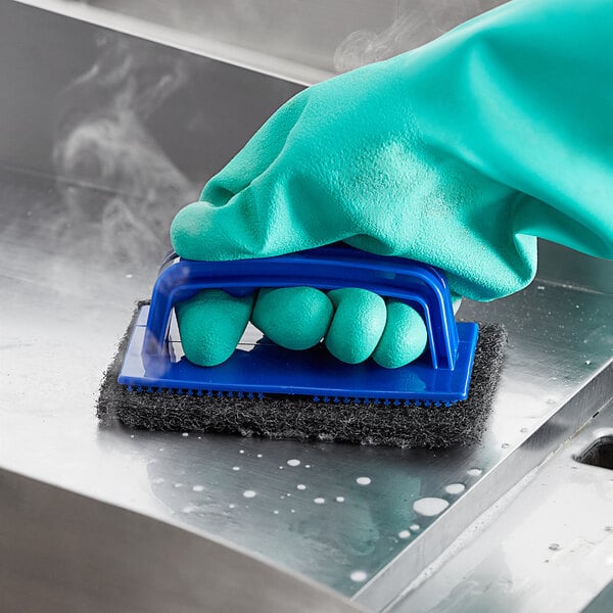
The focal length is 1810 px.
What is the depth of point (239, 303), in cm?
65.5
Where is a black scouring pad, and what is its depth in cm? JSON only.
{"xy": [315, 413], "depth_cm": 64.5}
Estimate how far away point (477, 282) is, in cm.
65.6
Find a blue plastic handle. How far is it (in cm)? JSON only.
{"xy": [318, 276], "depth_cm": 64.6}
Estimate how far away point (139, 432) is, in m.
0.65
